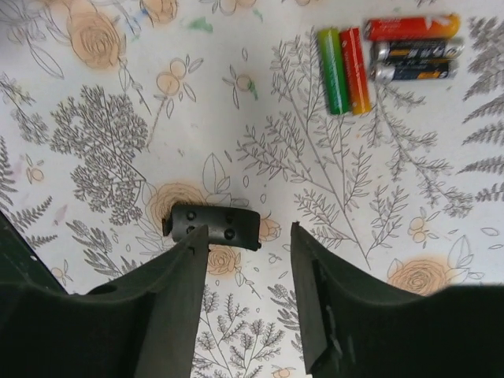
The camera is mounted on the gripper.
Query: How far should I advance the hand so its fingertips are level with the green battery seen at 335,80?
Result: 65 millimeters
Query: Would lining up on the green battery seen at 335,80 mean heading right?
Result: Yes
